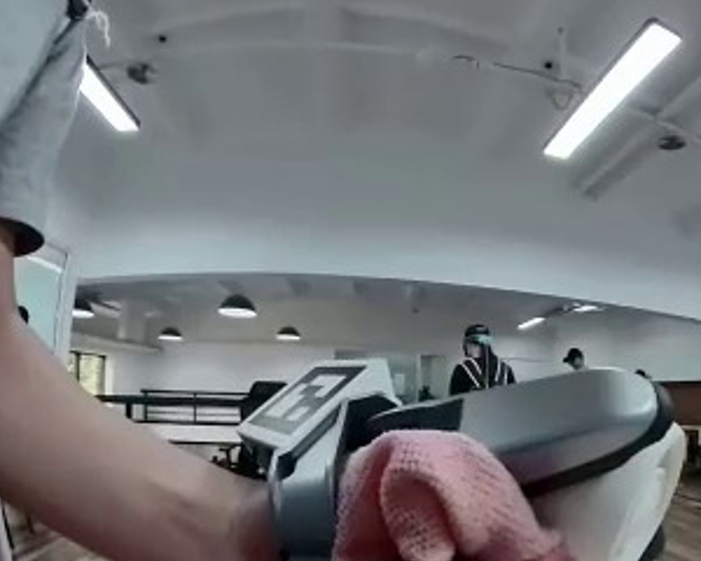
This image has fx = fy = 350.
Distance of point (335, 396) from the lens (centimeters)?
The depth is 14.8 centimeters.
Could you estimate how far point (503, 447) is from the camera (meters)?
Roughly 0.079 meters from the viewpoint.
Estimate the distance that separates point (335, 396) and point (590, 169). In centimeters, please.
It's about 429.1 centimeters.
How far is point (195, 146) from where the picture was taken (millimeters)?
Approximately 3831 millimeters.
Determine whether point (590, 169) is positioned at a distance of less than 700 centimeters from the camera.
yes
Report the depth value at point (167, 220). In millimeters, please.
About 3672 millimeters from the camera.
